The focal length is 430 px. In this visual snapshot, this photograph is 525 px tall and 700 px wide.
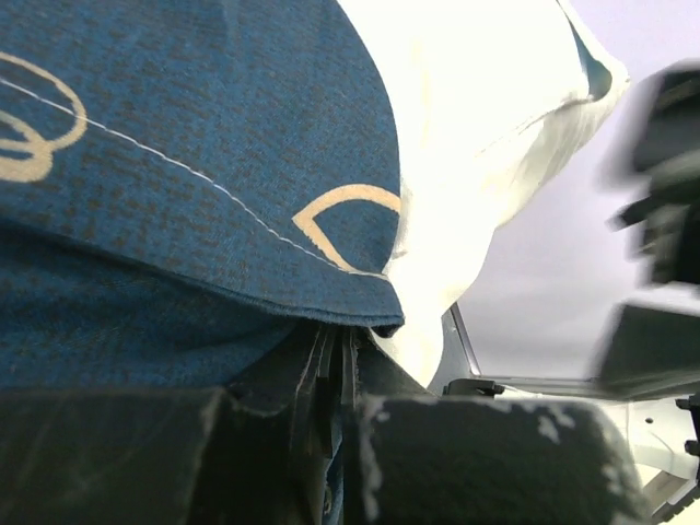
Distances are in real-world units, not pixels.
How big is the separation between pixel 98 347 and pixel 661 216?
243 millimetres

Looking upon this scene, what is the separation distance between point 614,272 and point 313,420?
0.72 meters

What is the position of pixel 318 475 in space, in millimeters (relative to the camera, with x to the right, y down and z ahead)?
(-7, 42, 85)

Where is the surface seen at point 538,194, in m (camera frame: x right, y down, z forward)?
(0.279, -0.110, 0.646)

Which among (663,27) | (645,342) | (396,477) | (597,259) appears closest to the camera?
(396,477)

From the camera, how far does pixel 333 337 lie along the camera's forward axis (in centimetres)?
11.2

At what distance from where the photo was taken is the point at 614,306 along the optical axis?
2.291ft

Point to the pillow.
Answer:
(471, 121)

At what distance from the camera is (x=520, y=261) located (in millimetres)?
724

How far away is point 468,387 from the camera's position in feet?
1.77

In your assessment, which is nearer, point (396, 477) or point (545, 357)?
point (396, 477)

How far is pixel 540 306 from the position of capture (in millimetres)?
760

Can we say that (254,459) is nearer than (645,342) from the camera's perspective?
Yes

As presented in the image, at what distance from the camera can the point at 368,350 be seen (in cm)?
10.0

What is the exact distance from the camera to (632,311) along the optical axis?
0.651 ft

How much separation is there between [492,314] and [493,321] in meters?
0.02

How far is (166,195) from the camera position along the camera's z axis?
92 mm

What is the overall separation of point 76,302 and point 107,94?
0.04 metres
